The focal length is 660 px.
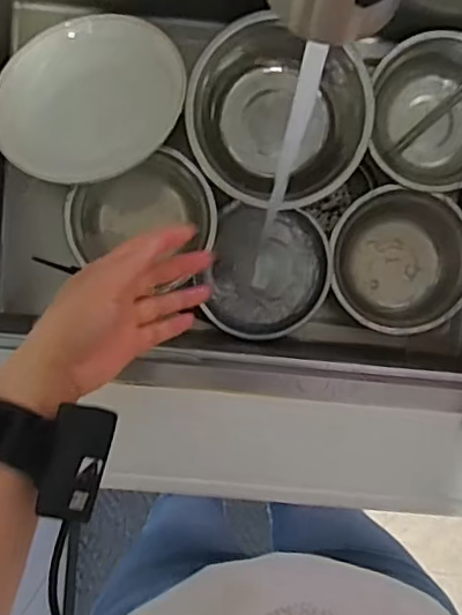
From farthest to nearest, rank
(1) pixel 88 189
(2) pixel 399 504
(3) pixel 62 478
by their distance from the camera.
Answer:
(1) pixel 88 189
(2) pixel 399 504
(3) pixel 62 478

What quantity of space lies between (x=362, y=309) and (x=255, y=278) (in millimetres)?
122

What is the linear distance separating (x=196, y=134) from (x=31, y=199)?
19.1 cm

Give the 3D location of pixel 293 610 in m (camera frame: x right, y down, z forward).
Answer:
(0.035, 0.169, 0.354)

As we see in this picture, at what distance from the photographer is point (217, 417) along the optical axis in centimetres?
58.9

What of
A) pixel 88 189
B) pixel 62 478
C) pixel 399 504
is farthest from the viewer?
pixel 88 189

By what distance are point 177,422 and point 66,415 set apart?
203 mm

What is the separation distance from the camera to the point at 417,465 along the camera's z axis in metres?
0.551

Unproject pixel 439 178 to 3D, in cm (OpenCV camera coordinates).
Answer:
(22.5, -13.7, 73.2)

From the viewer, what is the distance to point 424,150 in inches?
30.76

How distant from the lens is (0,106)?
2.262 ft

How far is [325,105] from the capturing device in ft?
2.395

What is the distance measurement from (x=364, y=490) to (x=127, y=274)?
297mm

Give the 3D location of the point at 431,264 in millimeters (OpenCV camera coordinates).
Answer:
(224, -46, 749)

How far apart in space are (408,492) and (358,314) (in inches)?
8.29

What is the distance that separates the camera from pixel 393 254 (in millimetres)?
762

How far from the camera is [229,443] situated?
58.9cm

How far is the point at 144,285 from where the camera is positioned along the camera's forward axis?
483 mm

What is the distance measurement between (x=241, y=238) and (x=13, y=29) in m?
0.331

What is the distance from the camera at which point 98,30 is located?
26.82 inches

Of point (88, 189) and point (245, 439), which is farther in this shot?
point (88, 189)

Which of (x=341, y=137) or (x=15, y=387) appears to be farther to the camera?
(x=341, y=137)
